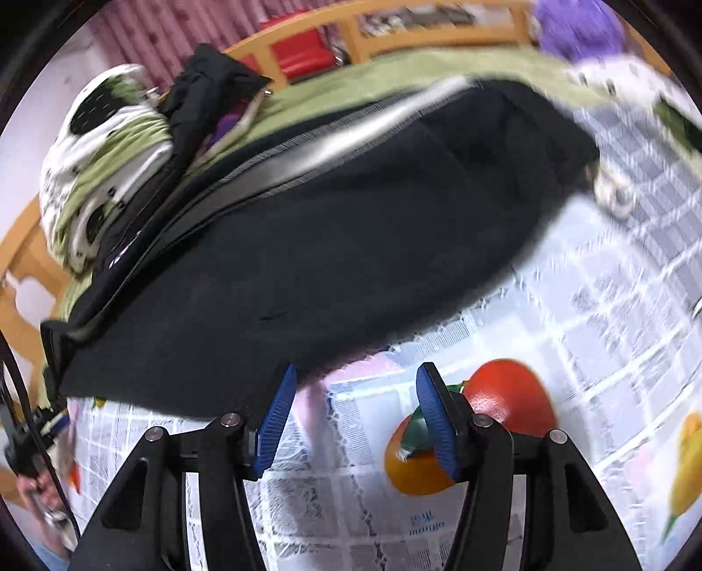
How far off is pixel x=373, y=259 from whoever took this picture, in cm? 15.5 cm
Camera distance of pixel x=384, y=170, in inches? 7.8 in
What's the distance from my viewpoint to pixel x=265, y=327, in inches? 6.0 in
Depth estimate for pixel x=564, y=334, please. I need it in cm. 11.6 cm
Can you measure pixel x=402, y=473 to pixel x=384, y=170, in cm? 20.6 cm
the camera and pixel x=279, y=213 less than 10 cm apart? no
